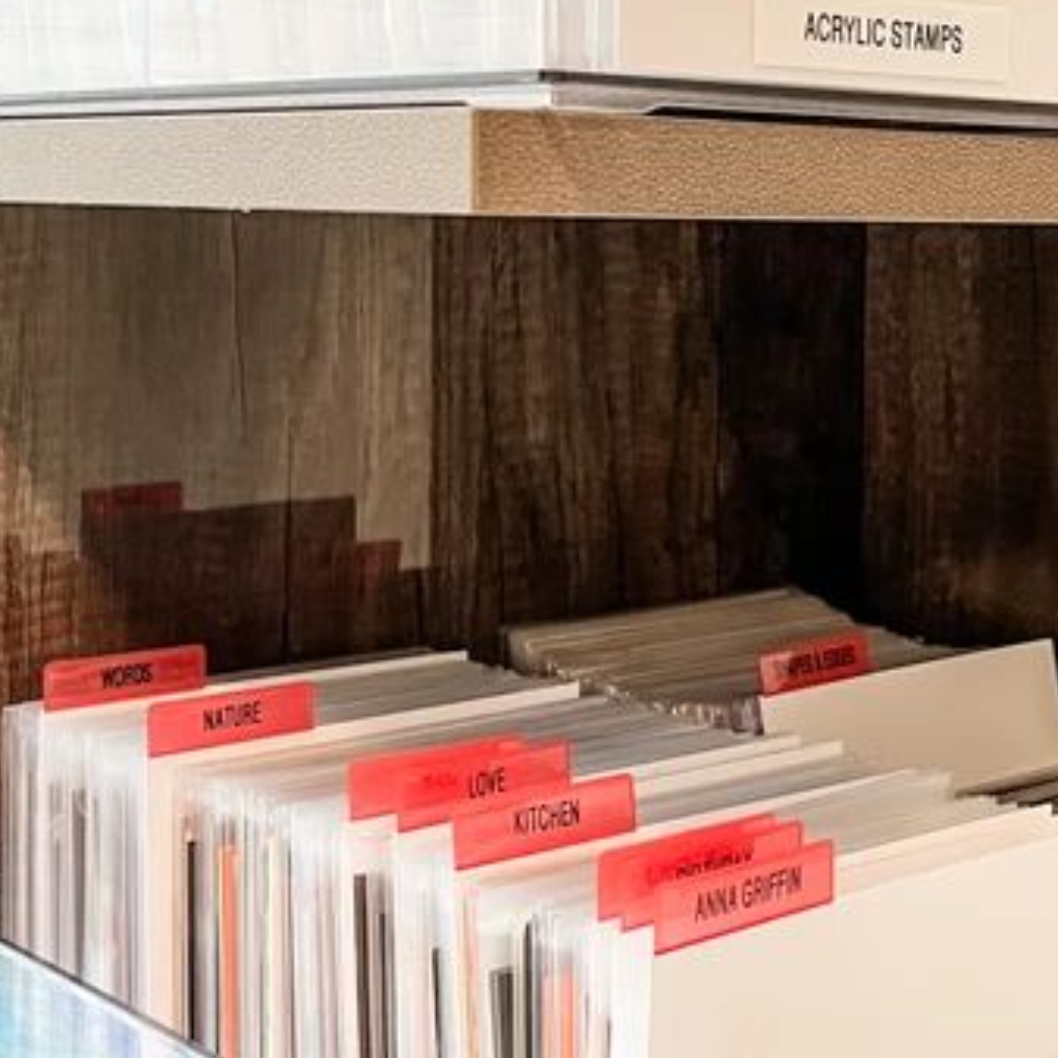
Along the viewing direction, how far away is the pink tab label at (746, 896)? Round it. Answer in a sentence.
=> The pink tab label at (746, 896) sits 0.81 m from the camera.
What is the longest dimension of the orange tab label at (687, 862)? Round it. Answer in a sentence.
=> Measured end to end, the orange tab label at (687, 862) is approximately 0.05 m.
i need the depth for the orange tab label at (687, 862)
Round it. Answer in a sentence.
=> The range from the camera to the orange tab label at (687, 862) is 0.82 m.
